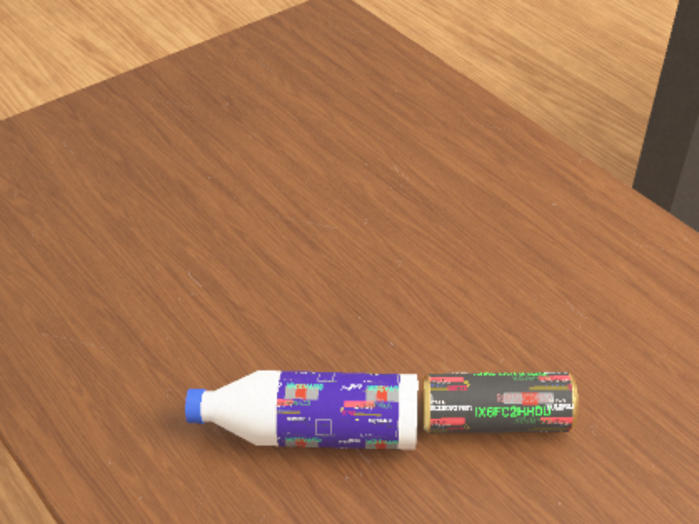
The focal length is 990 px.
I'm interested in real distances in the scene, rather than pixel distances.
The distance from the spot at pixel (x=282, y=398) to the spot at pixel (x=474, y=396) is 16 centimetres.
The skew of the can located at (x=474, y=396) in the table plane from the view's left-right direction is 0°.
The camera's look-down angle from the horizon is 44°.
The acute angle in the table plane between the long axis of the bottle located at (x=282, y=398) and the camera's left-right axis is 3°.
